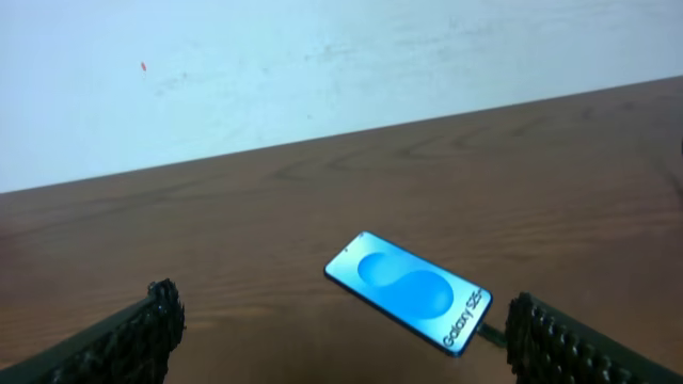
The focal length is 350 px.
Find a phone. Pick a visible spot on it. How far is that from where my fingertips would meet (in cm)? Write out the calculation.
Where the fingertips would meet: at (341, 314), depth ≈ 9.5 cm
Phone: at (430, 300), depth ≈ 32.1 cm
Forward = object depth - fingertip depth = 32.1 - 9.5 = 22.6 cm
Right of the fingertips ≈ 8.1 cm
Down from the fingertips ≈ 6.7 cm
Total distance = √(forward² + right² + down²) = √(22.6² + 8.1² + 6.7²) = 24.9 cm
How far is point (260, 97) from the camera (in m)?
0.56
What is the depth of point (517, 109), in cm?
63.9
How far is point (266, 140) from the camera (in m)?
0.61
